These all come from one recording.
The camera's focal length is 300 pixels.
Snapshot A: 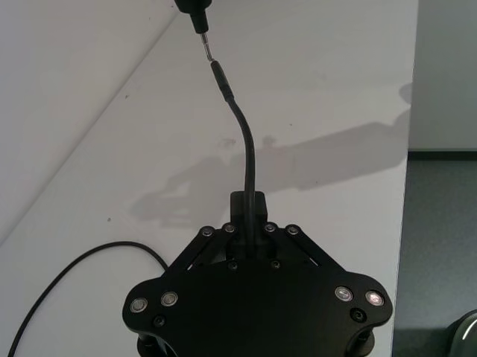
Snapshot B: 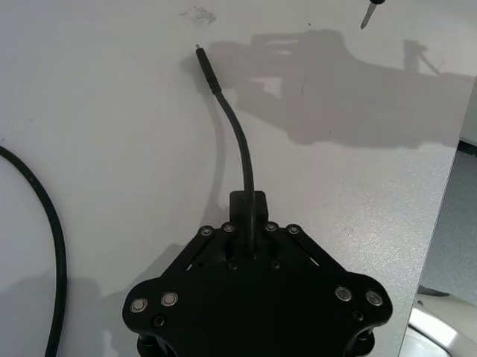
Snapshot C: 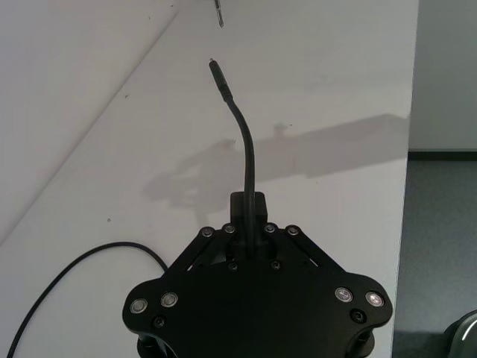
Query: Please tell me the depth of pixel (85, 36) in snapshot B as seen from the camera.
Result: That's 216 millimeters.
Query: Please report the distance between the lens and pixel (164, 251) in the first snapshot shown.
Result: 321 millimeters or so.
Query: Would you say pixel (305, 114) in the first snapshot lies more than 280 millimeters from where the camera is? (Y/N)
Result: Y
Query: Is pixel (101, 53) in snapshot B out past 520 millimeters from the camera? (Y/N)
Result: N
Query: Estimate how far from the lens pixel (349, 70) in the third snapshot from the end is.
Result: About 388 millimeters from the camera.
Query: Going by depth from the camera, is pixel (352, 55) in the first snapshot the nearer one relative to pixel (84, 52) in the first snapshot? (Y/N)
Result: Y
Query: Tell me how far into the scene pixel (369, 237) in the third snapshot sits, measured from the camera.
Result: 255 millimeters, roughly.
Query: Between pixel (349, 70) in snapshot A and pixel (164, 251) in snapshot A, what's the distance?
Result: I'd say 326 millimeters.
